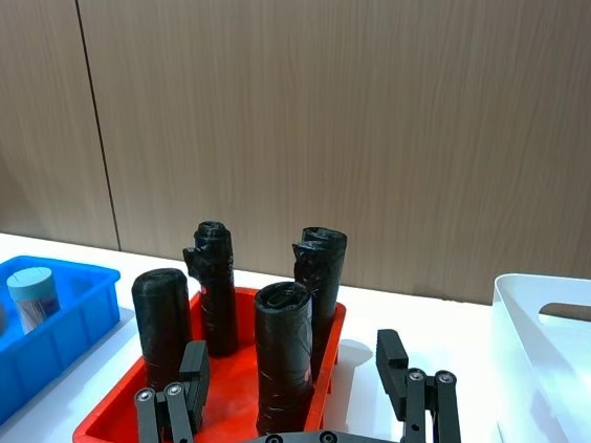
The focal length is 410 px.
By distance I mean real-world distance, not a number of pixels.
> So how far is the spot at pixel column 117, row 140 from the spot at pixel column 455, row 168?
20.5 inches
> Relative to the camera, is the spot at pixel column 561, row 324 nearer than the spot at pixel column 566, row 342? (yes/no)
no
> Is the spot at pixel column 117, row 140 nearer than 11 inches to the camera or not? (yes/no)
no
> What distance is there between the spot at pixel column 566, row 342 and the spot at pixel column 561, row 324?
4.3 inches
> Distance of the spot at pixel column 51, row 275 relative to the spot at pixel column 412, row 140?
19.2 inches
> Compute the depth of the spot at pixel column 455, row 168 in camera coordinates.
21.3 inches
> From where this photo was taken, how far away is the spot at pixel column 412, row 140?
21.4 inches
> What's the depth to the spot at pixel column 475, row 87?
19.7 inches
